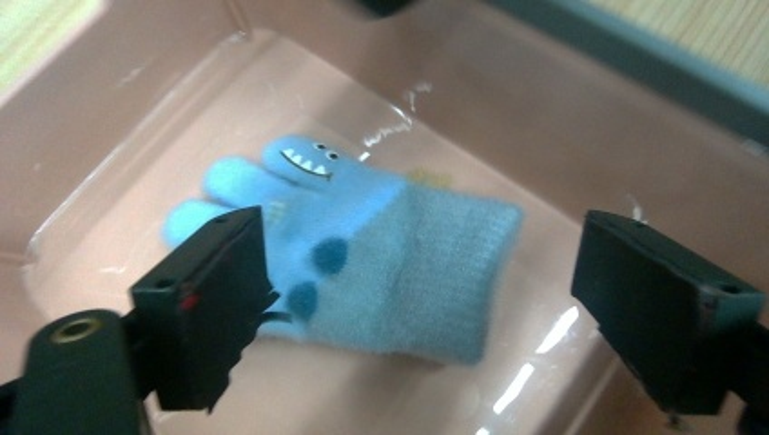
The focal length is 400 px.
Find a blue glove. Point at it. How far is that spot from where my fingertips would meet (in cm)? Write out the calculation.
Where the fingertips would meet: pixel (418, 244), depth ≈ 11.4 cm
Blue glove: pixel (389, 249), depth ≈ 13.9 cm
Ahead = object depth − fingertip depth = 13.9 − 11.4 = 2.5 cm
Right of the fingertips ≈ -0.8 cm
Down from the fingertips ≈ 0.4 cm
Total distance = √(ahead² + right² + down²) = √(2.5² + (-0.8)² + 0.4²) = 2.7 cm
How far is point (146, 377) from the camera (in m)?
0.07
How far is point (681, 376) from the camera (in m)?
0.07
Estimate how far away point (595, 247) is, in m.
0.09
